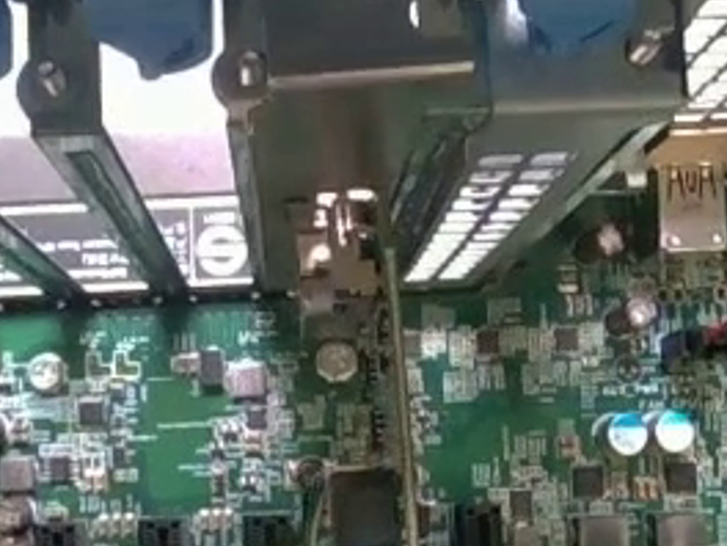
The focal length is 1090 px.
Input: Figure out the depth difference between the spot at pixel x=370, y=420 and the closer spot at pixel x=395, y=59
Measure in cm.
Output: 10.4
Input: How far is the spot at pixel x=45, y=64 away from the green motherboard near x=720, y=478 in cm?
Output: 16.3
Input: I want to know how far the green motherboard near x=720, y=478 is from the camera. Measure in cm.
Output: 22.1
